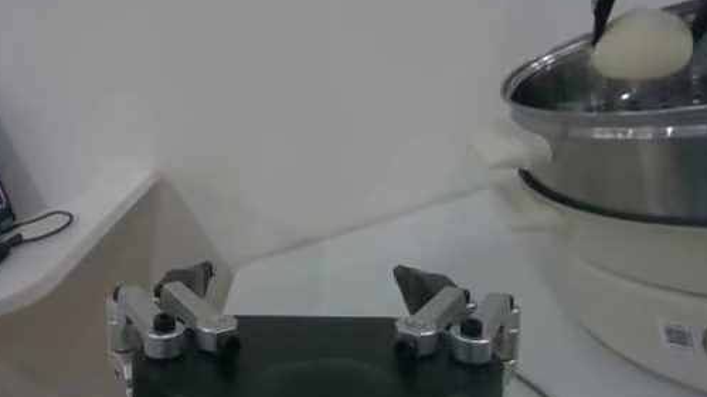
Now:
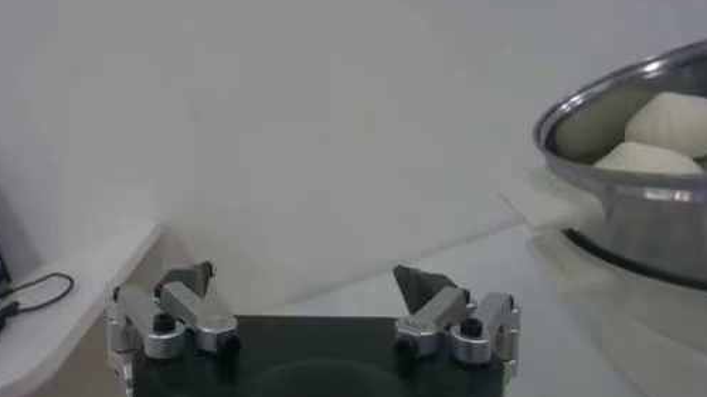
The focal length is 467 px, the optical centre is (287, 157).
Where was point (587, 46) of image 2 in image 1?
[574, 12]
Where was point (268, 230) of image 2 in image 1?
[259, 181]
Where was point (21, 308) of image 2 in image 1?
[25, 239]
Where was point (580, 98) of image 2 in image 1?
[550, 58]
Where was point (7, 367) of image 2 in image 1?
[10, 284]
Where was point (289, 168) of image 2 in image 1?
[281, 121]
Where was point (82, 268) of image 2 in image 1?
[81, 208]
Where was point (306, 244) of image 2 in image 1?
[295, 196]
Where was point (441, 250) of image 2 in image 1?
[423, 206]
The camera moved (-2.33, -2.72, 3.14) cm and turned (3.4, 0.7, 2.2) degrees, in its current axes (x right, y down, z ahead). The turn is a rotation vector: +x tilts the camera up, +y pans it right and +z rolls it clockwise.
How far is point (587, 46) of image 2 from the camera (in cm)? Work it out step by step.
Match in image 1: (574, 12)
Lens distortion: small
Without the rotation = (574, 12) rotated by (-3.4, -0.7, -2.2) degrees = (556, 32)
Disparity in x = 556 − 587 = -31 px
Pixels from centre = 556 − 287 = 269 px
Depth = (focal length × move right − pixels from centre × move ahead) / disparity = (467 × (-2.33) − 269 × 3.14) / (-31) = (-1088.11 − 844.66) / (-31) = -1932.77 / (-31) = 62.3 cm
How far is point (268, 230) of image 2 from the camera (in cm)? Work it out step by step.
Match in image 1: (259, 181)
Lens distortion: small
Without the rotation = (259, 181) rotated by (-3.4, -0.7, -2.2) degrees = (255, 210)
Disparity in y = 210 − 230 = -20 px
Pixels from centre = 210 − 157 = 53 px
Depth = (focal length × move down − pixels from centre × move ahead) / disparity = (467 × (-2.72) − 53 × 3.14) / (-20) = (-1270.24 − 166.42) / (-20) = -1436.66 / (-20) = 71.8 cm
